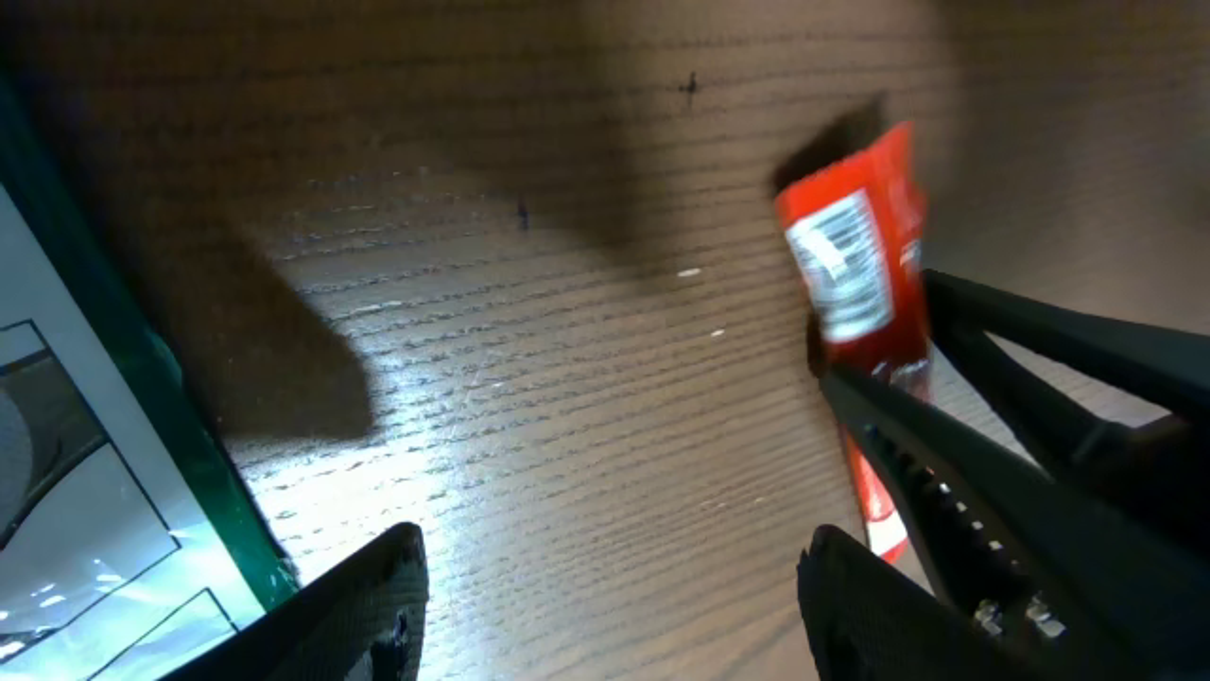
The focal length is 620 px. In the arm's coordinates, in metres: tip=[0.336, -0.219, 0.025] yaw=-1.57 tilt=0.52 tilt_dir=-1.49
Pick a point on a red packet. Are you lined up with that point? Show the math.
Red packet: at (851, 209)
Where the gripper would land: (519, 447)
Error right in the image: about 0.069 m
Error up in the image: about 0.044 m
Image right, in the arm's axes = (cos(yaw), sin(yaw)) = (cos(-1.57), sin(-1.57)) = (0.001, -1.000)
Image up, in the arm's axes = (-sin(yaw), cos(yaw)) = (1.000, 0.001)
Move = error right * image right + error up * image up = 0.069 * (0.001, -1.000) + 0.044 * (1.000, 0.001) = (0.044, -0.069) m
New position = tip + move = (0.336, -0.219) + (0.044, -0.069) = (0.380, -0.288) m
Distance to move = sqrt(0.044^2 + (-0.069)^2) = 0.082 m
Lined up (within 0.02 m)? 0.082 >= 0.02, so no
